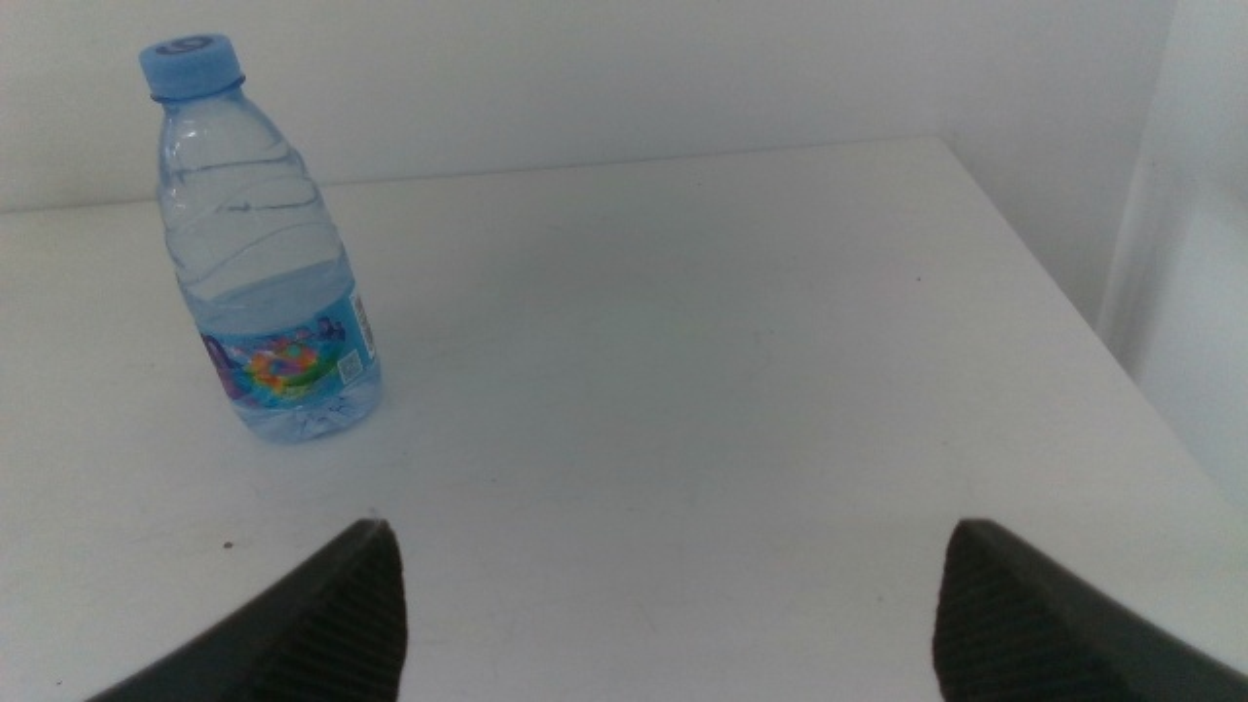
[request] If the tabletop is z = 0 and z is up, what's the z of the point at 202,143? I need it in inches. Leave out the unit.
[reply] 5.2
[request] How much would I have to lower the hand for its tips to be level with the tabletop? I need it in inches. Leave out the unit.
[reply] 5.6
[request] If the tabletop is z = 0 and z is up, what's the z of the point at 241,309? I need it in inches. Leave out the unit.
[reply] 2.8
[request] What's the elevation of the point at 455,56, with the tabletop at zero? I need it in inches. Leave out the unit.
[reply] 3.3
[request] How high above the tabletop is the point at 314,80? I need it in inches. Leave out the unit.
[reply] 2.9
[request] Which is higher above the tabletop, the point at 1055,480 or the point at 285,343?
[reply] point at 285,343
